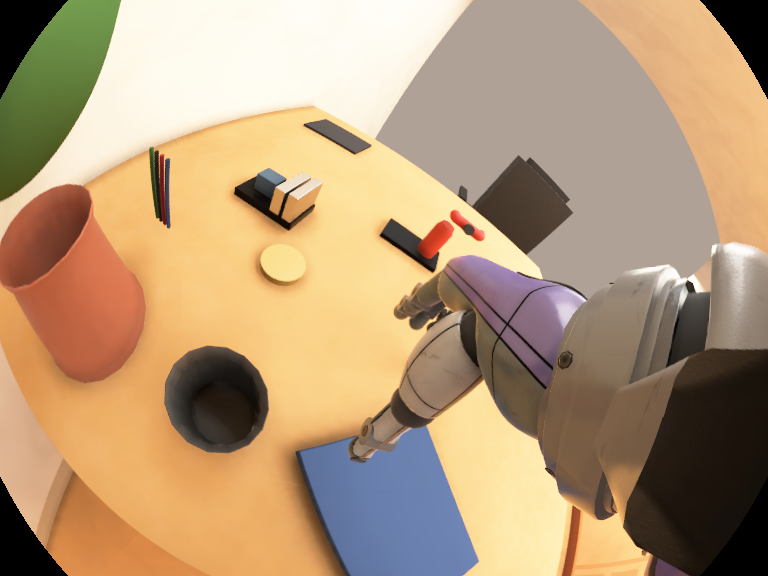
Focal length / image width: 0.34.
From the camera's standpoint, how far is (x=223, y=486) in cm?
18.0

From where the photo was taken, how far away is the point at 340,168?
0.663 meters

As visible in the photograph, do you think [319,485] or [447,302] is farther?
[319,485]

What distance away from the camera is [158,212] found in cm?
24.4

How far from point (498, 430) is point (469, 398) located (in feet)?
0.323

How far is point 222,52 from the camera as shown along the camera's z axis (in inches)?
13.16

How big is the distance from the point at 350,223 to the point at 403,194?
0.293 m

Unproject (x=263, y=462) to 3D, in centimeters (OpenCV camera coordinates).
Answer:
(-13.5, 19.6, 22.1)

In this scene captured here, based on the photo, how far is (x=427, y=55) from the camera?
1.568 m

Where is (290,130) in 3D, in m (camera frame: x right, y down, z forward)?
(-0.295, -0.496, 0.671)

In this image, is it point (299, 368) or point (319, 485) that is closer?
point (319, 485)

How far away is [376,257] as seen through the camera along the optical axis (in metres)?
0.517

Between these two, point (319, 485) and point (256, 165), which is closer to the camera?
point (319, 485)

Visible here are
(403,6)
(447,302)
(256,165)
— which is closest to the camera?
(447,302)

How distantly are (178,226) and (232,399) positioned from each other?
290mm

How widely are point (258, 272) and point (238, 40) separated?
1.952ft

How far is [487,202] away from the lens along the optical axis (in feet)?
4.509

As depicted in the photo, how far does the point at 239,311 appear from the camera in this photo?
0.311 m

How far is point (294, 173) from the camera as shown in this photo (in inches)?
21.53

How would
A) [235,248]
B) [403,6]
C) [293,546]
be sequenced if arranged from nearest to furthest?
[293,546] < [235,248] < [403,6]

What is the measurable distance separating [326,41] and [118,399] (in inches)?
43.64

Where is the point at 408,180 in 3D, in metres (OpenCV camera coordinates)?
(0.086, -0.376, 0.845)

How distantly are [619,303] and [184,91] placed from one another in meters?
0.731
